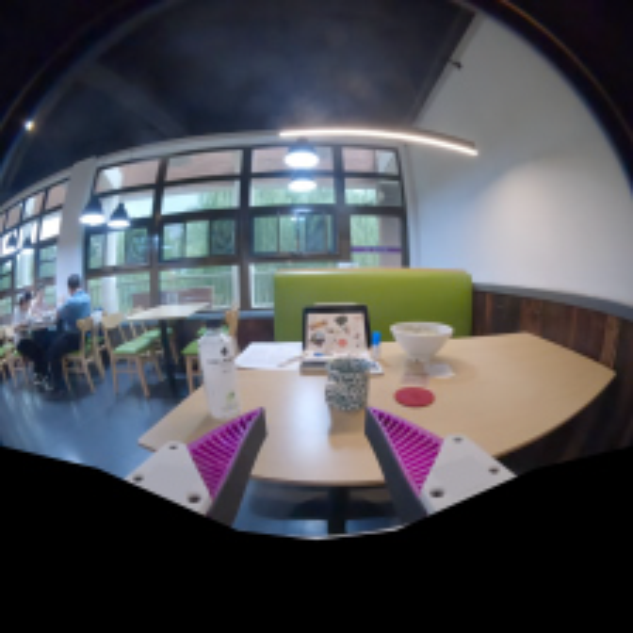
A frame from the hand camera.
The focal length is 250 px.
Query: Of the green bench at <368, 292> and the white bottle-ish container at <219, 368>, which sits deeper in the scene? Tell me briefly.
Result: Probably the green bench.
Query: From this vantage point, how far off is point <430, 281>, in m? Tell me briefly.
Result: The depth is 1.398 m.
Query: Could you estimate how far the small patterned cup at <346, 388> is from the camera, in m? Tell me briefly.
Result: Roughly 0.466 m.
Query: Check: the white bowl at <422, 343> nearer than 1.3 m to camera? (Y/N)
Result: Y.
Query: What's the distance to point <261, 255> from the camera position, in m? Tell me briefly.
Result: It's about 3.093 m away.
Query: Please report the distance between the lens and the box at <334, 332>. (in m) Tell me briefly.
Result: 0.921 m, roughly.
Query: depth check: point <394, 145> vs the pale counter at <495, 382>, which is farther
Tell me briefly.
Result: I'd go with point <394, 145>.
Query: i need the depth for point <204, 134>
(in m) Tell me briefly.
Result: Looks like 2.556 m.
